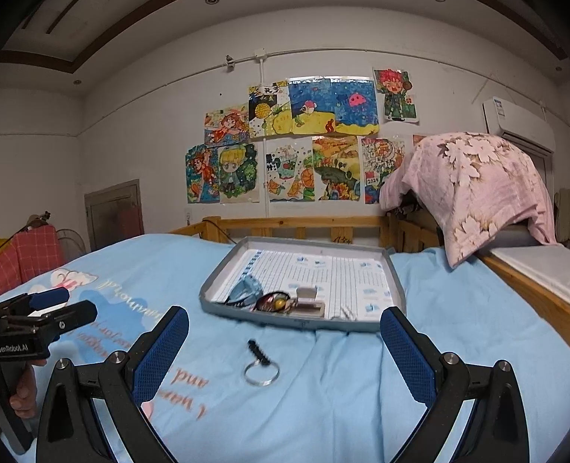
the wooden rail at pixel (299, 224) depth = 49 inches
closer to camera (the tray at pixel (303, 323) vs pixel (231, 185)) = the tray at pixel (303, 323)
measured depth of the blue bedsheet at pixel (448, 308) = 11 inches
